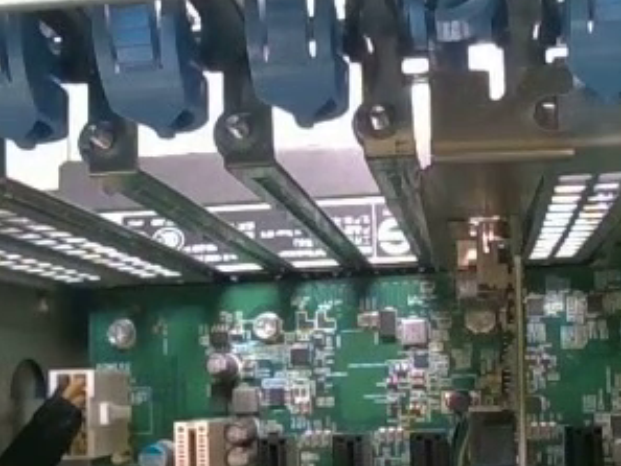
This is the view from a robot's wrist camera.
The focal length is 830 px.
depth order the surface at (x=348, y=327) vs the surface at (x=534, y=216) - farther: The surface at (x=348, y=327).
viewer distance to the surface at (x=36, y=333): 22.9 centimetres.
true distance the surface at (x=210, y=147) to the surface at (x=36, y=333): 12.3 centimetres.
the surface at (x=490, y=74) distance from viewpoint: 11.8 centimetres.
Distance (the surface at (x=490, y=74), the surface at (x=540, y=19)): 1.0 centimetres.
the surface at (x=348, y=327) / the surface at (x=534, y=216) distance: 8.2 centimetres.
